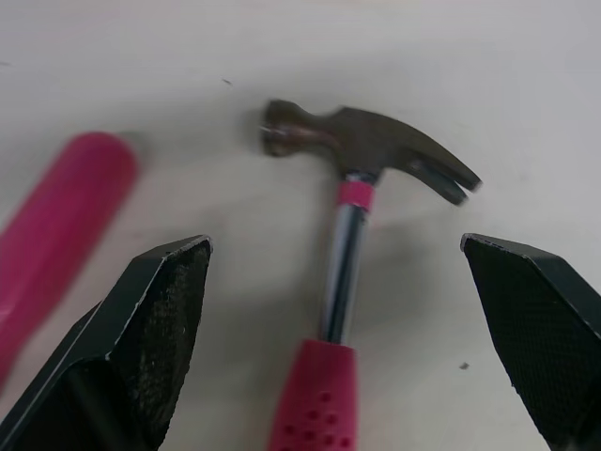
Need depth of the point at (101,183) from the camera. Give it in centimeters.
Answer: 11.9
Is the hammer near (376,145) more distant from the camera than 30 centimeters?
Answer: No.
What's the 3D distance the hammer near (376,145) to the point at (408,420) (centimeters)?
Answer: 8.6
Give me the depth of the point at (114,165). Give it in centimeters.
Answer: 12.4
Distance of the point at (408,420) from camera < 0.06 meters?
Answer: No.
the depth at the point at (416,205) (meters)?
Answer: 0.125
